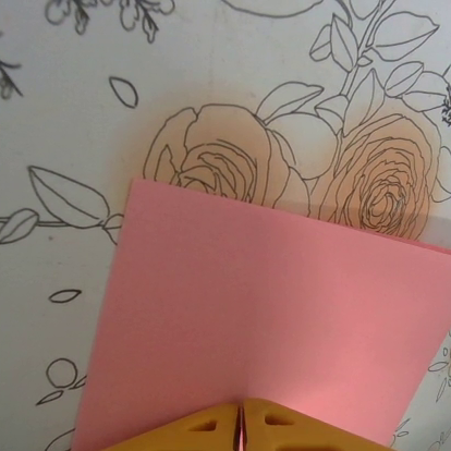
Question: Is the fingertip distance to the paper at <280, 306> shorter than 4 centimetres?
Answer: Yep.

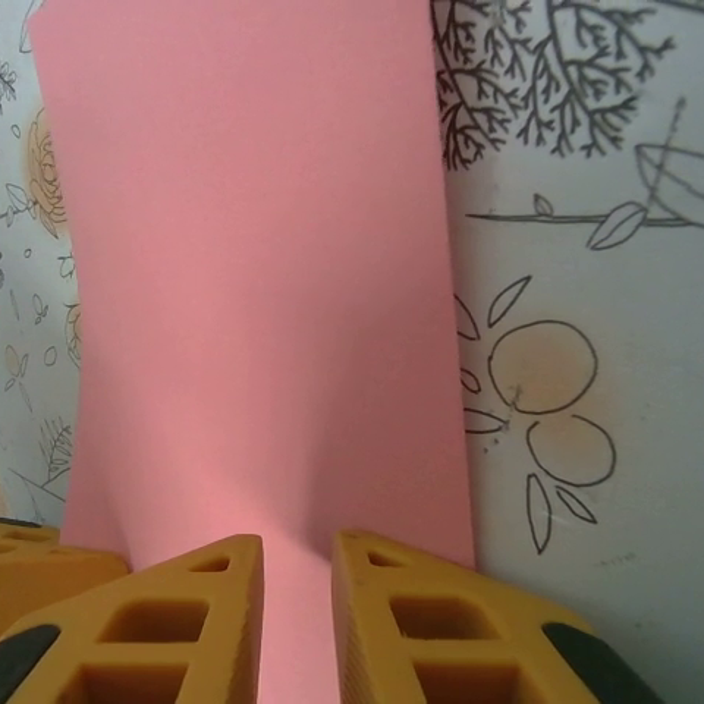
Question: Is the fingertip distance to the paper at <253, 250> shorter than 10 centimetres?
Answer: Yep.

